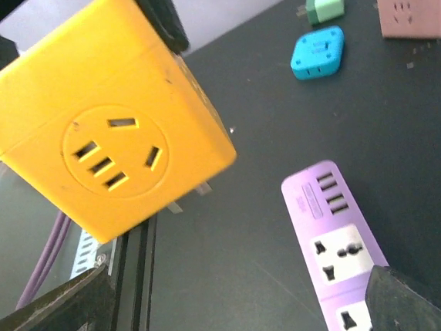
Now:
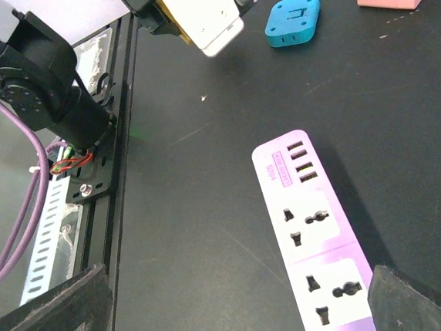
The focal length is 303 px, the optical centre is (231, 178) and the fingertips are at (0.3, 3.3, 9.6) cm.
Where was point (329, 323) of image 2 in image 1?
out of view
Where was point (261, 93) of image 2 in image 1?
[289, 125]
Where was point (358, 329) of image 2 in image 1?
out of view
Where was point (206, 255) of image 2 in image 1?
[237, 287]
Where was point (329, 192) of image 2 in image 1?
[361, 224]
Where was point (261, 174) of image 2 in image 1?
[291, 206]
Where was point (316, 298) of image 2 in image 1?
out of view
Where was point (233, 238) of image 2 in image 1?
[263, 270]
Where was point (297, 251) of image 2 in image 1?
[331, 285]
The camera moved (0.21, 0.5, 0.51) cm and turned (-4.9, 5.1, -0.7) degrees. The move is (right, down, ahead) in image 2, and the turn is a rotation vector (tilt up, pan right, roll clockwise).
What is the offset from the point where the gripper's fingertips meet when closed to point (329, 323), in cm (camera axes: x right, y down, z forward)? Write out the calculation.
Match in image 1: out of view, so can't triangulate
Estimated depth ≈ 17.2 cm
Right of the camera = (x − centre x) × depth ÷ focal length = (329 − 231) × 17.2 ÷ 303 = 5.6 cm
Down from the camera = (y − centre y) × depth ÷ focal length = (323 − 178) × 17.2 ÷ 303 = 8.2 cm
From the fingertips = (right, down, depth) − fingertips = (5.6, 8.2, 17.2) − (0.3, 3.3, 9.6) = (5.3, 4.9, 7.6) cm
Between the fingers? no
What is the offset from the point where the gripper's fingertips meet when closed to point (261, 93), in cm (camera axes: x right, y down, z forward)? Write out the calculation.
Match in image 1: (289, 125)
Lens distortion: small
Without the rotation = (289, 125) rotated by (4.9, -5.1, 0.7) degrees = (263, 99)
Shift in y = 99 − 93 = 6 px, too small to triangulate
Estimated depth ≈ 32.6 cm
Right of the camera = (x − centre x) × depth ÷ focal length = (261 − 231) × 32.6 ÷ 303 = 3.2 cm
Down from the camera = (y − centre y) × depth ÷ focal length = (93 − 178) × 32.6 ÷ 303 = -9.1 cm
From the fingertips = (right, down, depth) − fingertips = (3.2, -9.1, 32.6) − (0.3, 3.3, 9.6) = (2.9, -12.4, 23.0) cm
Between the fingers? no
